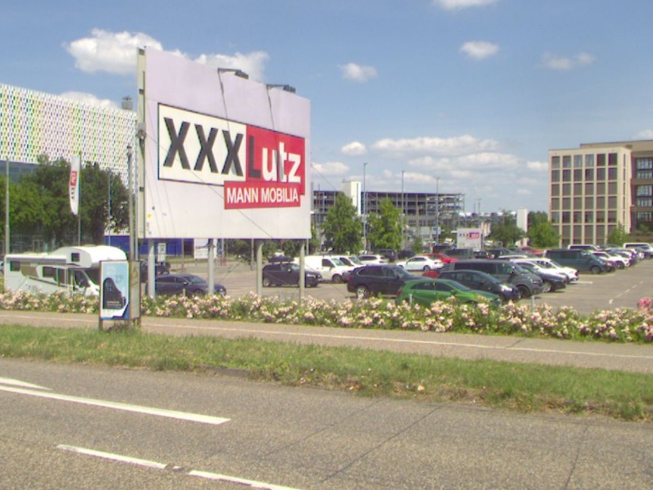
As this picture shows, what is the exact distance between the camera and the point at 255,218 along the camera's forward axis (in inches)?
818

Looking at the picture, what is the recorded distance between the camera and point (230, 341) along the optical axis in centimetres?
1055

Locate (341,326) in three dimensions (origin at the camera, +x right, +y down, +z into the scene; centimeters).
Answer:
(26, 147, 1414)

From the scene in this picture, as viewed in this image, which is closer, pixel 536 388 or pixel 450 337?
pixel 536 388

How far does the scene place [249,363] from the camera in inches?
363

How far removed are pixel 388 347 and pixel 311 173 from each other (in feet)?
43.8

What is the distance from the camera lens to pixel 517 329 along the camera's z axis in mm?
12928

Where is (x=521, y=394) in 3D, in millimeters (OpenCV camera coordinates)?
(1923, 1443, 7751)

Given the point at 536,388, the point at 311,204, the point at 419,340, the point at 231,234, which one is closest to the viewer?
the point at 536,388

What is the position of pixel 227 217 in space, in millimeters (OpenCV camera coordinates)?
(-2652, -701, 19503)

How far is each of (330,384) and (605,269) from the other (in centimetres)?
5981

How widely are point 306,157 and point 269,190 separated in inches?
99.5

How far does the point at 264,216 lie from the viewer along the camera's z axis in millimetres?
21219

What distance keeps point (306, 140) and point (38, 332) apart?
1315cm

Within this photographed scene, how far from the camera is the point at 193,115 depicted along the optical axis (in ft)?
59.5

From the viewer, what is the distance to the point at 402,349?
35.1ft

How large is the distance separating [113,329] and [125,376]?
2.42m

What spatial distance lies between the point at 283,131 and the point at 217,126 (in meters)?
3.43

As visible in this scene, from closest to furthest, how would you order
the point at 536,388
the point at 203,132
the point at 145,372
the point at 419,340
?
the point at 536,388, the point at 145,372, the point at 419,340, the point at 203,132

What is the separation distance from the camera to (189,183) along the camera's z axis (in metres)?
18.0

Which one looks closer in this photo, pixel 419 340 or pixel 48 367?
pixel 48 367

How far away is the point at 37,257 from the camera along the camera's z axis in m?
35.0

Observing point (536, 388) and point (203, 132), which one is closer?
point (536, 388)
